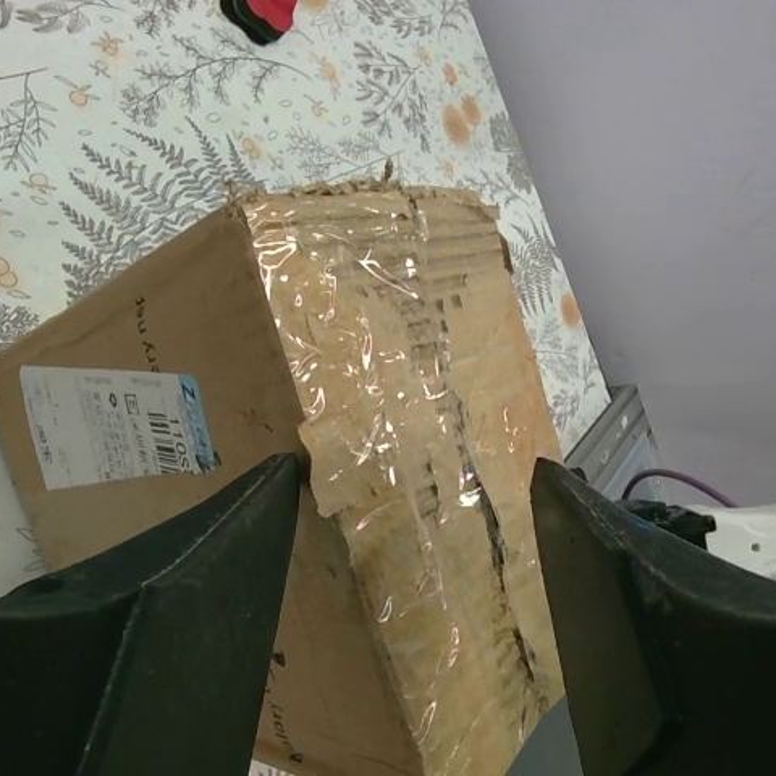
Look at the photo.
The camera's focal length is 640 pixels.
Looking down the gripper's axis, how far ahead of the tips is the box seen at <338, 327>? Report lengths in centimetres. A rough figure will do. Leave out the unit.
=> 3
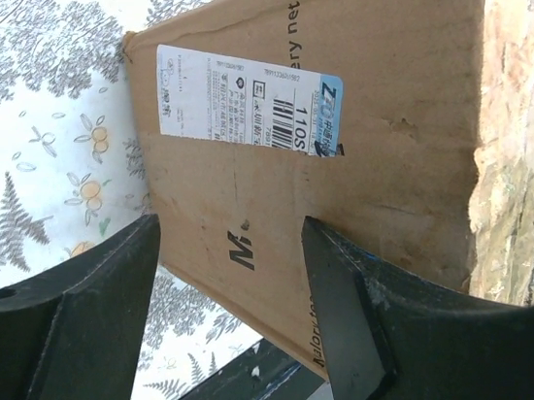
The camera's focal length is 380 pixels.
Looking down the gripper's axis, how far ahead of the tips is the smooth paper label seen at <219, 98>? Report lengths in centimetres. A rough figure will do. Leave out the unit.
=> 6
